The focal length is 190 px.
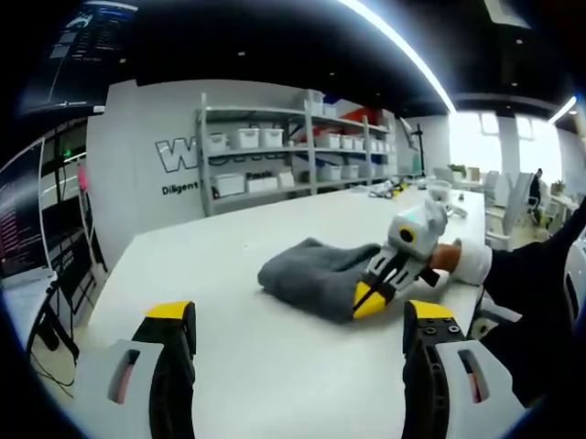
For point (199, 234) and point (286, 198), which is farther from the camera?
point (286, 198)

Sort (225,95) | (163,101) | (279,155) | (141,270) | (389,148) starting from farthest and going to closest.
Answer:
(389,148) > (279,155) > (225,95) > (163,101) > (141,270)

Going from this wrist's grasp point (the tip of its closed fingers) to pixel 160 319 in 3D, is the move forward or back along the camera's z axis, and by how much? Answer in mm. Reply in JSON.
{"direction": "back", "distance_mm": 47}

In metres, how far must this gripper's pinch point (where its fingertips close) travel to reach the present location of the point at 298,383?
0.14

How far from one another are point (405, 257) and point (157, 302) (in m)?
0.48

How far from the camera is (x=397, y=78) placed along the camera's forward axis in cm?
273.4

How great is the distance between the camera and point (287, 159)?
3278mm

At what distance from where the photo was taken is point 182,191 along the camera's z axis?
2332 mm

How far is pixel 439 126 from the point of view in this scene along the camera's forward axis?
165.98 inches

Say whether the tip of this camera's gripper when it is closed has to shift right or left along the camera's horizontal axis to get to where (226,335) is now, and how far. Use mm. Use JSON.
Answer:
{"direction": "left", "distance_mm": 103}

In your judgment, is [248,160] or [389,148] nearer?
[248,160]

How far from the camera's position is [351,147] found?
3.35 meters

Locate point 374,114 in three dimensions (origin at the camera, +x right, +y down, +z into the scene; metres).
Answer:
(2.172, -2.934, 4.581)

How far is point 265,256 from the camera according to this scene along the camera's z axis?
20.33 inches

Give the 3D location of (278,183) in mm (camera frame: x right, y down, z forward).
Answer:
(-264, -537, 2863)

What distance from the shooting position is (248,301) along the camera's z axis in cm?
33.0

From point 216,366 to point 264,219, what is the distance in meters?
0.74

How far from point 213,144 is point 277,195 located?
1.42 metres

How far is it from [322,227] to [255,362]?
569 mm

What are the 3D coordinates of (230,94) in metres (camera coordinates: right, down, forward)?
(-1.027, -1.936, 2.442)

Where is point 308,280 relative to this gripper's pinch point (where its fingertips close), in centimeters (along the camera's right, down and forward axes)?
(2.1, 4.5, 17.2)

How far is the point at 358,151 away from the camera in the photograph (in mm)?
3424

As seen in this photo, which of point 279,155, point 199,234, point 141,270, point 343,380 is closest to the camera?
point 343,380

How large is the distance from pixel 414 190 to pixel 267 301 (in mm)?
1579

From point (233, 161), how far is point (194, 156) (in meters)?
0.61

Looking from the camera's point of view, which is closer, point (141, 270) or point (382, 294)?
point (382, 294)

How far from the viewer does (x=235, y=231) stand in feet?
2.47
